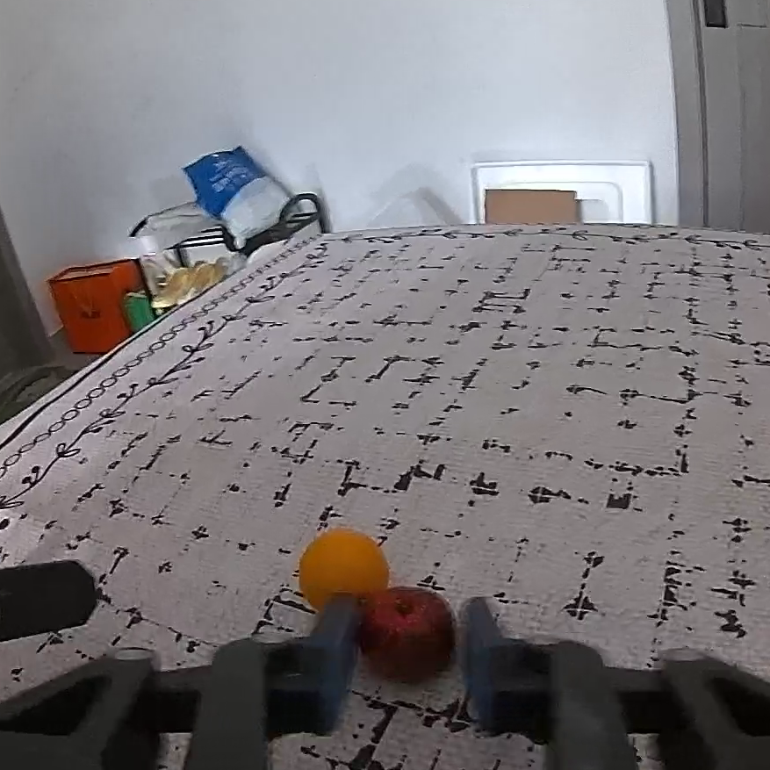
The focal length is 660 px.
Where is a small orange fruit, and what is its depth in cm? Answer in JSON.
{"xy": [344, 566], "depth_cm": 17.3}
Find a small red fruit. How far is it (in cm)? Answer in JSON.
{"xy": [408, 632], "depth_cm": 15.3}
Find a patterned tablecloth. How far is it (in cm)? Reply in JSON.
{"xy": [615, 402], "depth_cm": 24.0}
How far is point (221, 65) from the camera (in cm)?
166.3
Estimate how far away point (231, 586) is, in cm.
19.7
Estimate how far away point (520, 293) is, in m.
0.34
